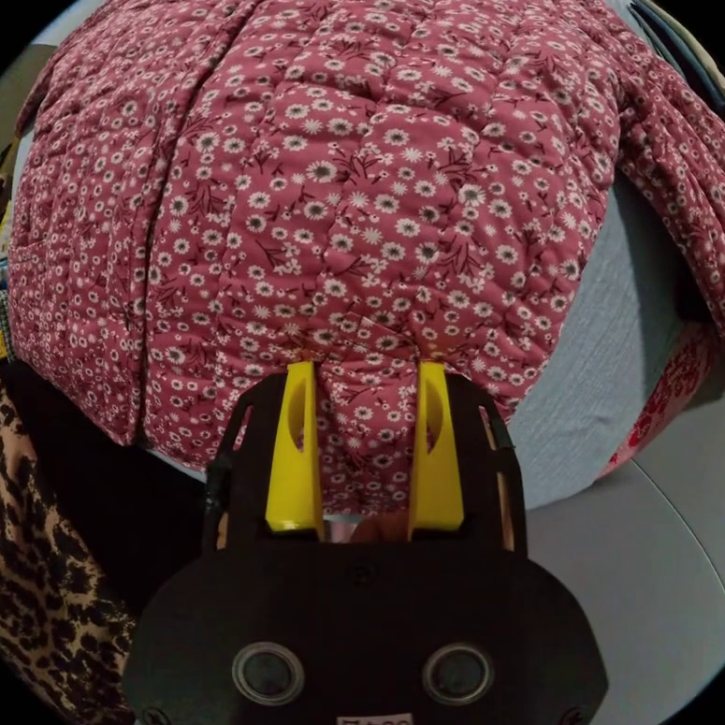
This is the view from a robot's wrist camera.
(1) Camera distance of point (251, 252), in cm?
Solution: Approximately 12.2 cm
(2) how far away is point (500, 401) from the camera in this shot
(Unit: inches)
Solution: Approximately 5.8 in
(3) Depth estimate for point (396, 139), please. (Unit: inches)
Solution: Approximately 3.8 in
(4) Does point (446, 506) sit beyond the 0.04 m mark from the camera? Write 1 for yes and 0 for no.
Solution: 1
